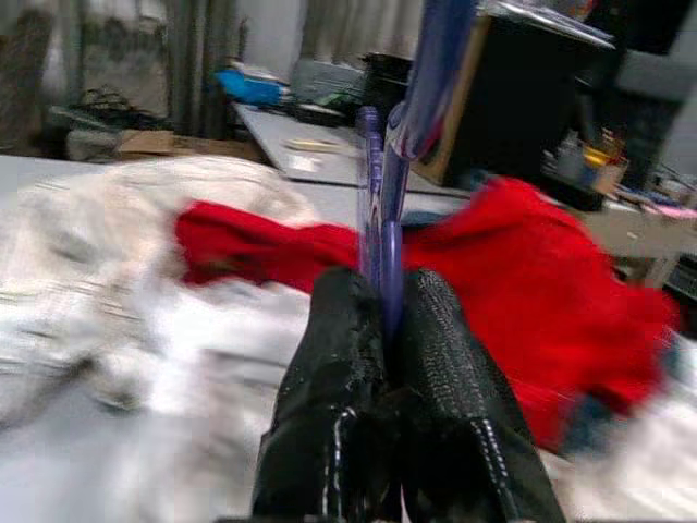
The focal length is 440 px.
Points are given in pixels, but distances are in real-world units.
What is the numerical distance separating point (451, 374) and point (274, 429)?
26 millimetres

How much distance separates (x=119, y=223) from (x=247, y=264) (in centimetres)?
10.8

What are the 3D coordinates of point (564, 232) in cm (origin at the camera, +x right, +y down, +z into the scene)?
(15.2, -1.8, 30.7)

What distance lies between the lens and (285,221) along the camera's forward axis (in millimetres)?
400

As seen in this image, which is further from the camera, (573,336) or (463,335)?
(573,336)

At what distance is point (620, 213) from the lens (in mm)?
1097

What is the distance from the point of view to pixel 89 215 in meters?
0.311

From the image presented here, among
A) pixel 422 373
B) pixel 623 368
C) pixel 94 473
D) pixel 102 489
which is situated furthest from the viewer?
pixel 623 368

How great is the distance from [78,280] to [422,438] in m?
0.282

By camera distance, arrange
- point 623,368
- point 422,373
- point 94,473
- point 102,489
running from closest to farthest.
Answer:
point 422,373
point 102,489
point 94,473
point 623,368

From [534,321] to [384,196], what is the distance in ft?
0.723

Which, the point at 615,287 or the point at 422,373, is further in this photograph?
the point at 615,287

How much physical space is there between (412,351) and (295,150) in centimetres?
92.3

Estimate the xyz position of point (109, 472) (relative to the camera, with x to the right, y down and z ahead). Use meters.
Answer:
(-0.106, 0.095, 0.195)

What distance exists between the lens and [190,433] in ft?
0.683

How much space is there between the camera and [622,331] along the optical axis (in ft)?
0.877

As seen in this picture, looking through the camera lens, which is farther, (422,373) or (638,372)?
(638,372)

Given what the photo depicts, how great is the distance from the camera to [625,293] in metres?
0.294

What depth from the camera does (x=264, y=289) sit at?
268 millimetres

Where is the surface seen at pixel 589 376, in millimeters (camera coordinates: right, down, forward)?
(143, 70, 258)

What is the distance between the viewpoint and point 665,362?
0.942 feet

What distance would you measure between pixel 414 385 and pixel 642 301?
303mm

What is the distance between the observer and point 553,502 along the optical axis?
0.179 ft
